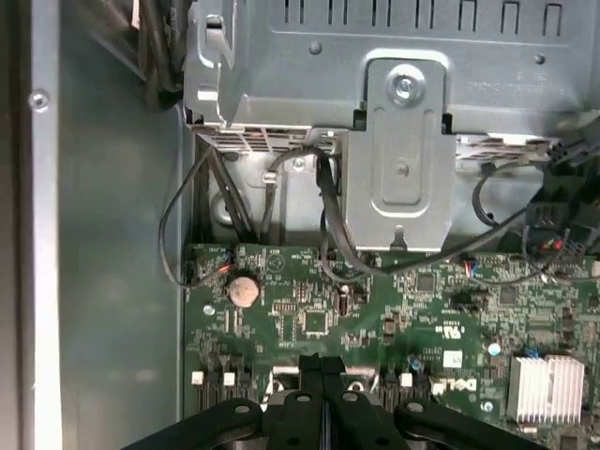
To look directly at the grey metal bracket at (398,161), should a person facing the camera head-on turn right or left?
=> left
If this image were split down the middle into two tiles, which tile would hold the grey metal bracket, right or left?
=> right
